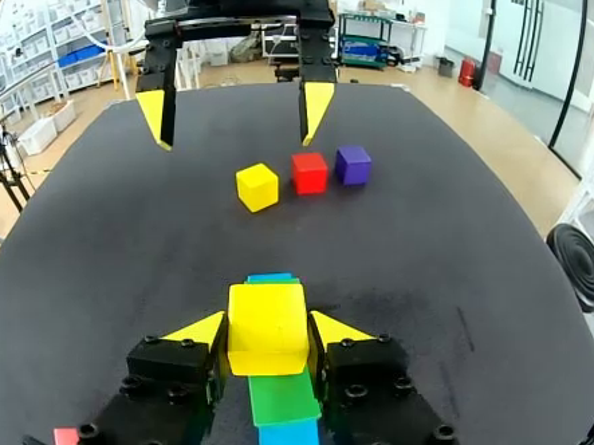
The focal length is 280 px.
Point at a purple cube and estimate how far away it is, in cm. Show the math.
Position in the image: (351, 158)
Endpoints: (353, 146), (353, 185)
Apparent size = 185 - 146 = 39 px
Physical size ≈ 4.3 cm
Distance = focal length × physical size / apparent size = 280 × 4.3 / 39 = 30.9 cm
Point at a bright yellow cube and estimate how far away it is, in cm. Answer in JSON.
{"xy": [267, 316], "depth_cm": 10.2}
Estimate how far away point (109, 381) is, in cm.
14.7
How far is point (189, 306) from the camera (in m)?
0.198
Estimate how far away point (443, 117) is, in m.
2.315
